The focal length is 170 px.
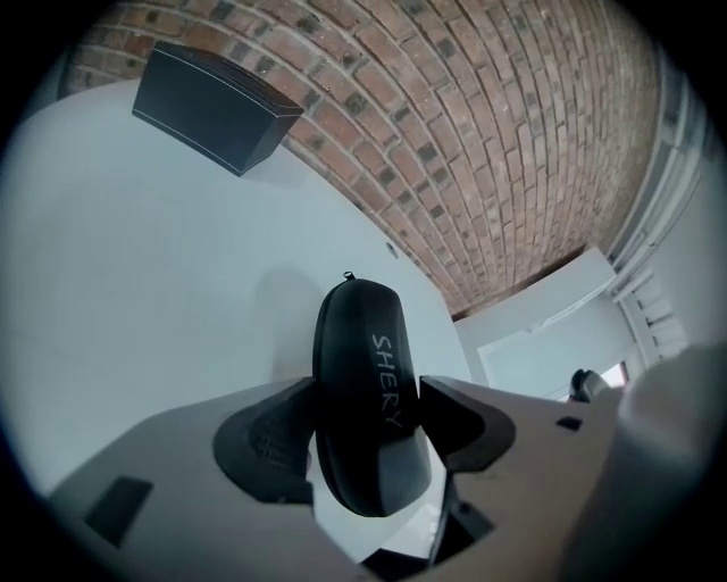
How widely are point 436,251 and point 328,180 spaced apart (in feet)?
1.553

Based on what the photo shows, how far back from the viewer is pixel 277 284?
6.04 inches

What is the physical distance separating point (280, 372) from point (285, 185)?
0.265m

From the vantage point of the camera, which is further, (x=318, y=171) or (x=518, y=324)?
(x=518, y=324)

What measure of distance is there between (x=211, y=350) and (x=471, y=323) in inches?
52.10

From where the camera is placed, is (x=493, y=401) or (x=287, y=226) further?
(x=287, y=226)

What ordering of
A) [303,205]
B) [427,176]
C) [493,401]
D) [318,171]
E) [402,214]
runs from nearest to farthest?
[493,401], [303,205], [318,171], [427,176], [402,214]

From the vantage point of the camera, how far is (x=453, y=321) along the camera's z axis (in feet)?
4.139

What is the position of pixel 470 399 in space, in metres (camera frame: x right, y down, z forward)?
(0.051, 0.052, 0.066)

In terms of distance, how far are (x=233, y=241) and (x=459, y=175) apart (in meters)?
0.544

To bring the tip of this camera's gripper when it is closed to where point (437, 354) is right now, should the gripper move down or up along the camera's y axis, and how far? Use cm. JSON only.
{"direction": "down", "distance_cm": 10.5}

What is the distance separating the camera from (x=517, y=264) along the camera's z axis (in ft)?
2.539

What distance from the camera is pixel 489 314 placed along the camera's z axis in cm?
102.2

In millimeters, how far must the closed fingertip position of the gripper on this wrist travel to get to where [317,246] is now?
183

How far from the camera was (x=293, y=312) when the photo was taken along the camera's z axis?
0.507ft

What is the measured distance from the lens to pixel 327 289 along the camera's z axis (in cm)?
20.5

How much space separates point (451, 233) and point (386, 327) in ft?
1.963

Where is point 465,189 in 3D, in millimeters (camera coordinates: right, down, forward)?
(300, -309, 426)

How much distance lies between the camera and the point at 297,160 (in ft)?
0.998

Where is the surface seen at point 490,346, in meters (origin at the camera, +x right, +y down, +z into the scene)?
(0.824, 0.358, 0.954)

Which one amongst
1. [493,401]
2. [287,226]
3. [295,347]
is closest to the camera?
[493,401]

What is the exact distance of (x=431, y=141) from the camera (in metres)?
0.317

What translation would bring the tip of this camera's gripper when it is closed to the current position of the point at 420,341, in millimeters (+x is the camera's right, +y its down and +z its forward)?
(112, 54, 241)

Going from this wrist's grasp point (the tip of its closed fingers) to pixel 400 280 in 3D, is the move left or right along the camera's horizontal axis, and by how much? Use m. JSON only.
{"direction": "right", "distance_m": 0.082}

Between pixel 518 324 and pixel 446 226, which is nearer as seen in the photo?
pixel 446 226

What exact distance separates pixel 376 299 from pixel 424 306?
41.5 centimetres

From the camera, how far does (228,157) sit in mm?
139
